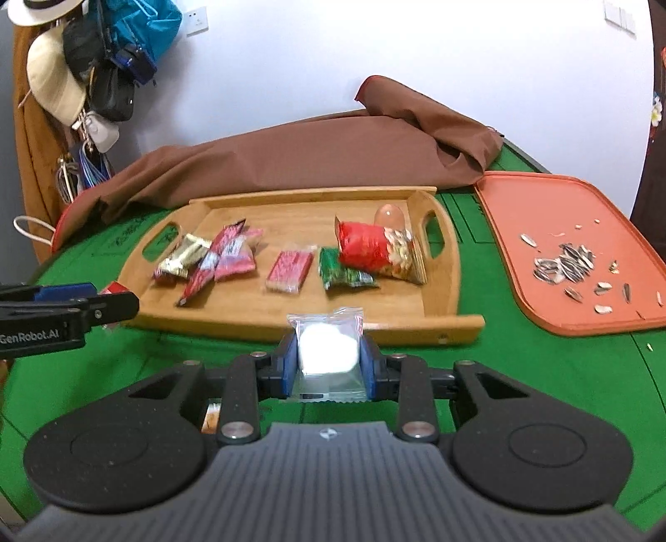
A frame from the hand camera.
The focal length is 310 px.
Query: the camera and the gold pack seen at (185, 255) less than 0.7 meters apart?
Result: Yes.
Query: the camera and the red bag seen at (377, 250) less than 0.2 meters apart?
Result: No.
Query: the camera and the red wafer seen at (289, 271) less than 0.1 meters apart?
Result: No.
Query: the camera and the wooden tray seen at (452, 271) less than 0.38 meters apart?
Result: Yes.
Query: the camera and the orange tray seen at (520, 200) less than 0.3 meters apart?
Result: No.
Query: the camera and the white packet seen at (327, 348) less than 0.3 meters apart?
Result: Yes.
